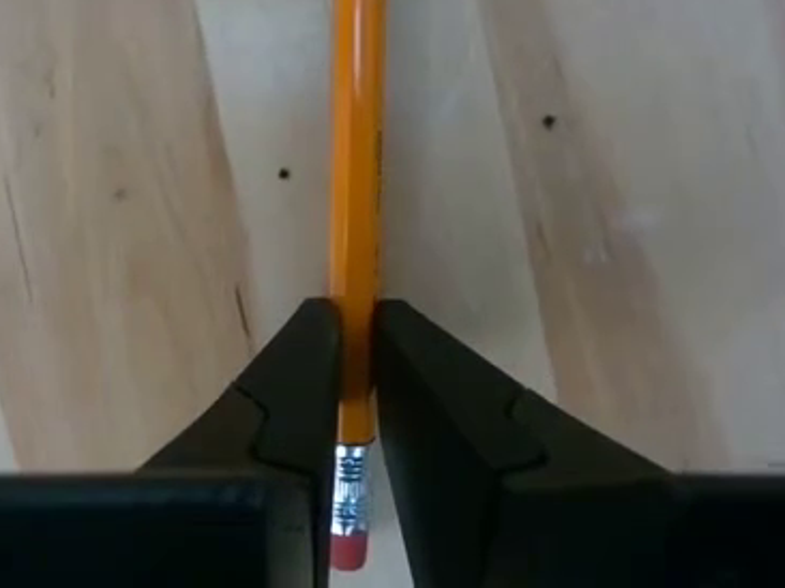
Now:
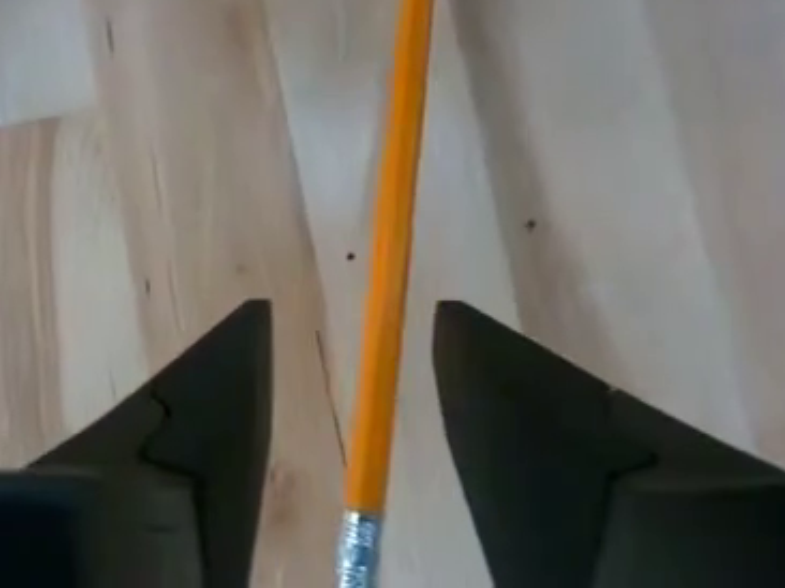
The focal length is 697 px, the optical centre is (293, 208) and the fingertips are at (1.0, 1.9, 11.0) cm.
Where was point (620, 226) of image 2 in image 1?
[674, 122]
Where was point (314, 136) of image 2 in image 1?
out of view
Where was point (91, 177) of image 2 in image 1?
out of view
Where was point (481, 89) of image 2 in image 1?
out of view
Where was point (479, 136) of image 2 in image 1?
out of view
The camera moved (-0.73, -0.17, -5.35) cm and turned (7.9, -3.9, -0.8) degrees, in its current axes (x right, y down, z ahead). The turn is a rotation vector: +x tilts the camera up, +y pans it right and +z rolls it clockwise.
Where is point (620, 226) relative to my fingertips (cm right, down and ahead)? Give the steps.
Same point in image 1: (674, 122)
Lens distortion: small
Corrected for the turn = (674, 122) rotated by (-7.9, 3.9, 0.8) degrees = (736, 223)
Shift in x = 736 - 620 = 116 px
Pixels from centre = 736 - 293 = 443 px
Depth = (focal length · move right - pixels from centre · move ahead) / shift = (697 · (-0.73) - 443 · (-5.35)) / 116 = (-508.81 - (-2370.05)) / 116 = 1861.24 / 116 = 16.0 cm
Right of the camera = (x - centre x) · depth / focal length = (620 - 293) · 16.0 / 697 = 7.5 cm
Down from the camera = (y - centre y) · depth / focal length = (226 - 208) · 16.0 / 697 = 0.4 cm
Offset = (right, down, depth) - fingertips = (7.5, 0.4, 16.0) - (1.0, 1.9, 11.0) = (6.5, -1.5, 5.0) cm
Between the fingers? no
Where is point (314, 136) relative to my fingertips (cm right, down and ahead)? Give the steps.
Same point in image 1: out of view, so can't triangulate
Depth ≈ 16.5 cm
Right of the camera = (x - centre x) · depth / focal length = (314 - 293) · 16.5 / 697 = 0.5 cm
Down from the camera = (y - centre y) · depth / focal length = (136 - 208) · 16.5 / 697 = -1.7 cm
Offset = (right, down, depth) - fingertips = (0.5, -1.7, 16.5) - (1.0, 1.9, 11.0) = (-0.5, -3.6, 5.5) cm
Between the fingers? no
